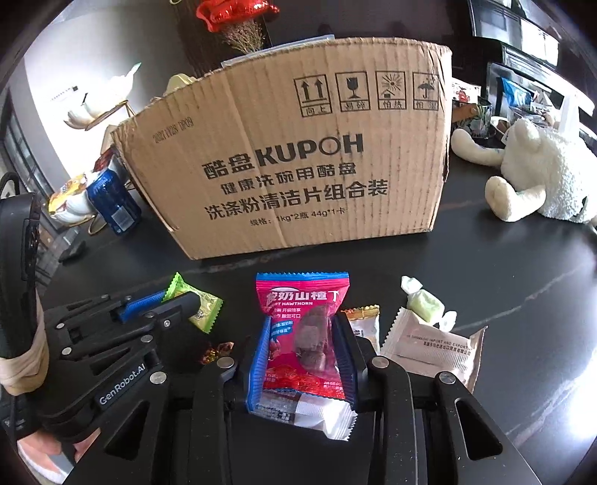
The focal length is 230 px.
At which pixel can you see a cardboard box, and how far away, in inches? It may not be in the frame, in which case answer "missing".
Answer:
column 283, row 156, 5.0 inches
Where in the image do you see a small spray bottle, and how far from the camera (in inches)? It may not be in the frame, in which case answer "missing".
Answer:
missing
